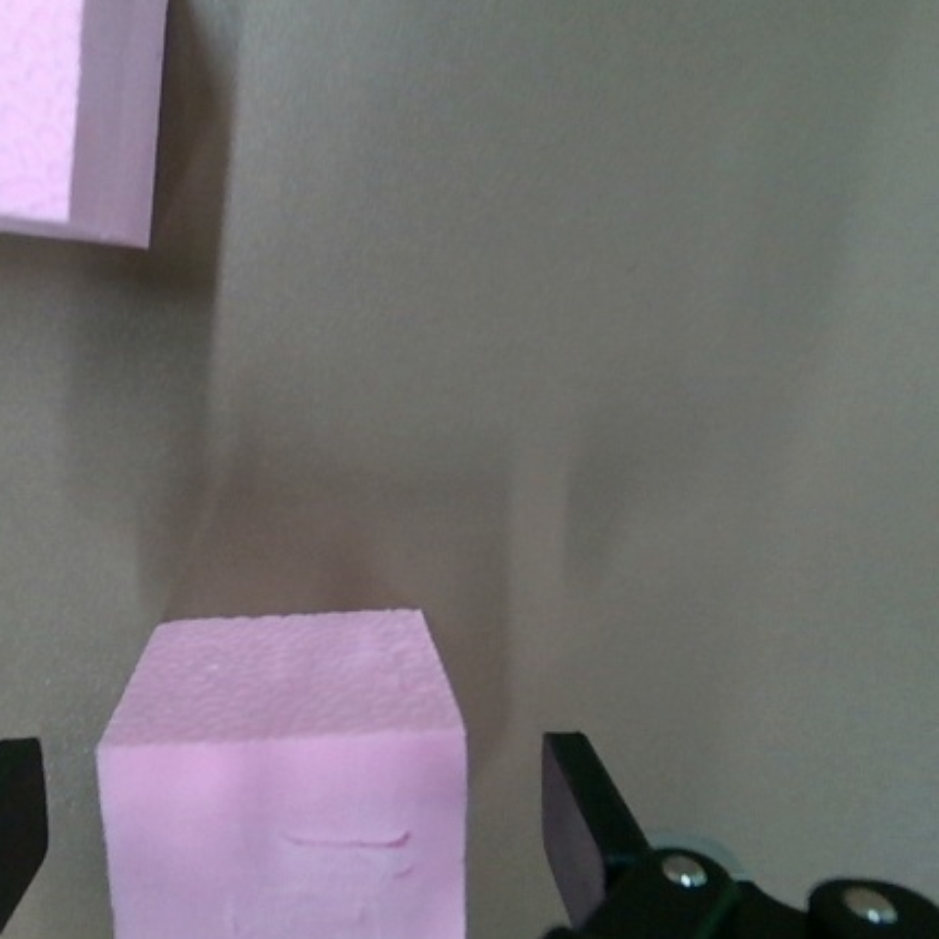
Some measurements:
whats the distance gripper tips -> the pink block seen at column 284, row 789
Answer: Distance is 4.5 centimetres.
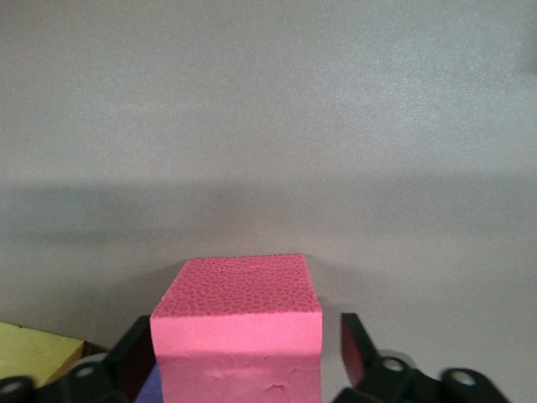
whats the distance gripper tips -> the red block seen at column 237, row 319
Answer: Distance is 6.0 centimetres.
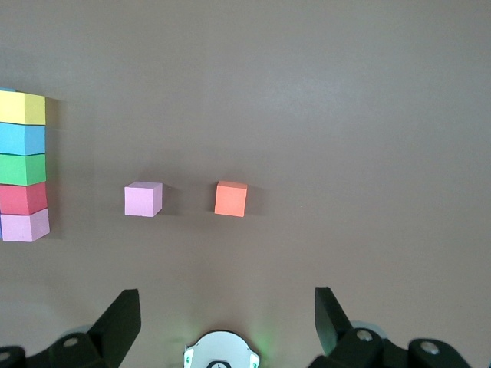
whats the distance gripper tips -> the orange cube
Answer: Distance is 44.7 centimetres.
